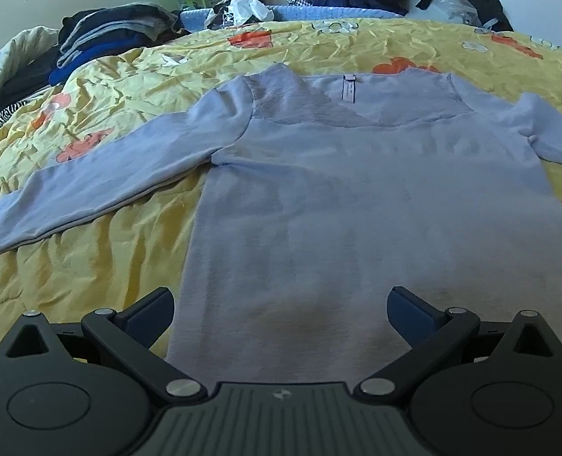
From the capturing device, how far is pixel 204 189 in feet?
0.805

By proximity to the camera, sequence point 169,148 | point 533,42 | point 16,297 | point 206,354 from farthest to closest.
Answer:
point 533,42 > point 169,148 > point 16,297 > point 206,354

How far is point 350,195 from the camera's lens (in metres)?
0.228

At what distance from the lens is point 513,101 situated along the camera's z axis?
0.321m

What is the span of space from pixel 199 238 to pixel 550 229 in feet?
0.825

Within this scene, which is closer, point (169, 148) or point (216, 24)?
point (169, 148)

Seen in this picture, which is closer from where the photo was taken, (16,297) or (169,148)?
(16,297)

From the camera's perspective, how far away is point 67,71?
58.5 centimetres

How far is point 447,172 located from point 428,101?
0.130 meters

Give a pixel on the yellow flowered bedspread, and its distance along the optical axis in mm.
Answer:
(117, 93), 423 mm

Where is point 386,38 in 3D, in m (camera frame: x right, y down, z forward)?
(0.195, -0.347, 0.513)

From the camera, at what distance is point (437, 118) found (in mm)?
293

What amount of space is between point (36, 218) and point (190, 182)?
0.510 ft

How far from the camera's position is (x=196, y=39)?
0.609 m

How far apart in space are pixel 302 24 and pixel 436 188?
54.2 cm

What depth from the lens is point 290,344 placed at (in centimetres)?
15.9

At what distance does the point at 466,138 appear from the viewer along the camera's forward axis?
0.267 metres

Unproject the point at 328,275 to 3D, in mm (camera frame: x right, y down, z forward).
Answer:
(27, 27, 185)
